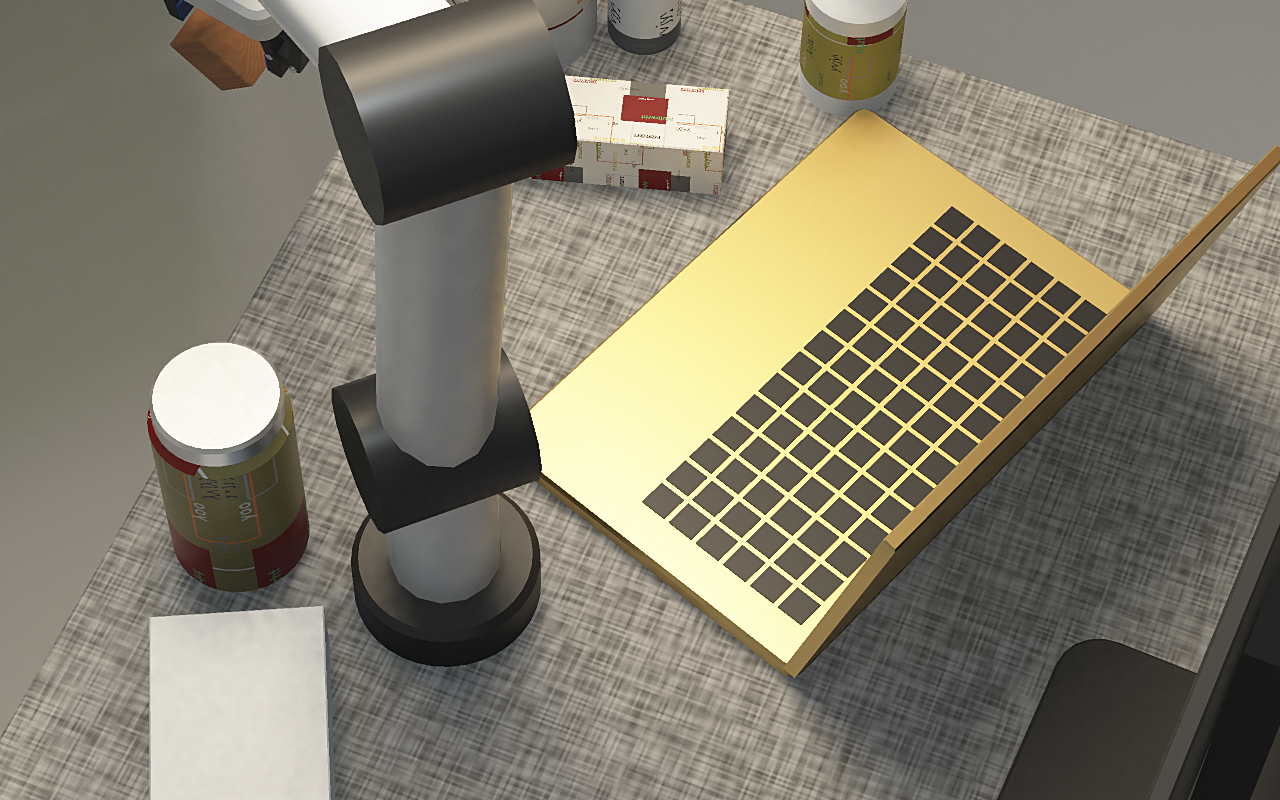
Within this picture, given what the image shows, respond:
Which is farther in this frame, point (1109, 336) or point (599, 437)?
point (599, 437)

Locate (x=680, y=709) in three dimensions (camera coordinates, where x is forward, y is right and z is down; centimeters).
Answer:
(163.6, 2.1, 15.9)

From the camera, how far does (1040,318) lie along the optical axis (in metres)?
1.755

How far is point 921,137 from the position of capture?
6.032 feet

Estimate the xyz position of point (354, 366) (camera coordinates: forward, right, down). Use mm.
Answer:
(1748, -157, -18)

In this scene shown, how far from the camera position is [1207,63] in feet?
9.404

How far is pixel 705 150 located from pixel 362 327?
21.6 centimetres

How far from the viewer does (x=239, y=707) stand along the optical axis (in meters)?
1.584

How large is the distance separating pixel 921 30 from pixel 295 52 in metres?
1.268

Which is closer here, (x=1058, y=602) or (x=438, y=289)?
(x=438, y=289)

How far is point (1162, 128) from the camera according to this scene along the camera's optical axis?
2825 millimetres

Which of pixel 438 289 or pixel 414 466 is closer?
pixel 438 289

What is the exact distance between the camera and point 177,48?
1.764 m

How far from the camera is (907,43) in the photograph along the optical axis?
2874 millimetres

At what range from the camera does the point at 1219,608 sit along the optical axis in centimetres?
167.2

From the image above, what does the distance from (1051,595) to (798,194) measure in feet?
0.928

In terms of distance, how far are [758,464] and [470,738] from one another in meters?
0.218

